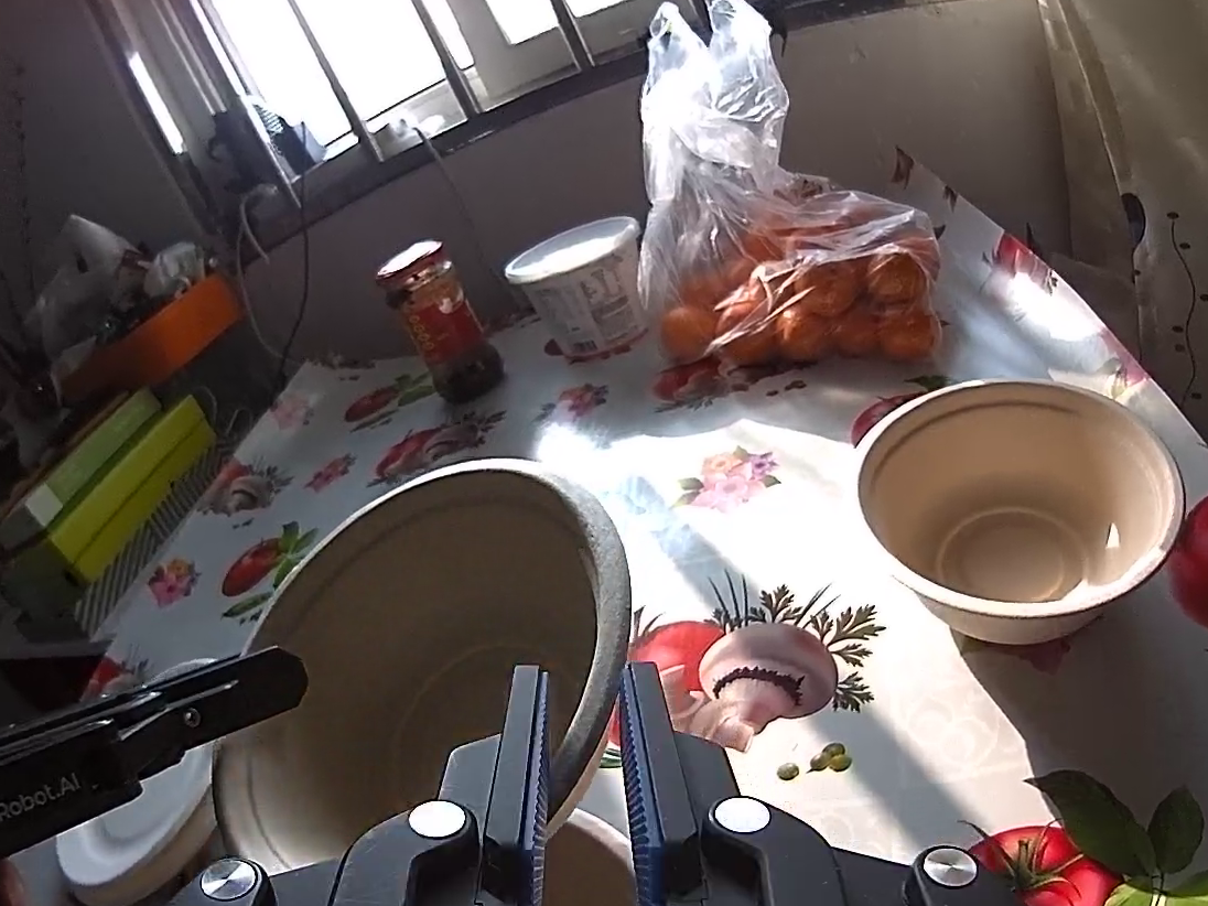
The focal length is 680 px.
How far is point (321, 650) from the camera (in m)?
0.20
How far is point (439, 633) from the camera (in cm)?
20.6
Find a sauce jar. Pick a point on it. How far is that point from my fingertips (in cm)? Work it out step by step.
Where the fingertips would meet: pixel (578, 696), depth ≈ 12.9 cm
Sauce jar: pixel (418, 280), depth ≈ 53.2 cm
Forward = object depth - fingertip depth = 53.2 - 12.9 = 40.3 cm
Right of the fingertips ≈ -13.0 cm
Down from the fingertips ≈ -22.7 cm
Straight-line distance = √(forward² + right² + down²) = √(40.3² + (-13.0)² + (-22.7)²) = 48.0 cm
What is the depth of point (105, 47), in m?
0.62
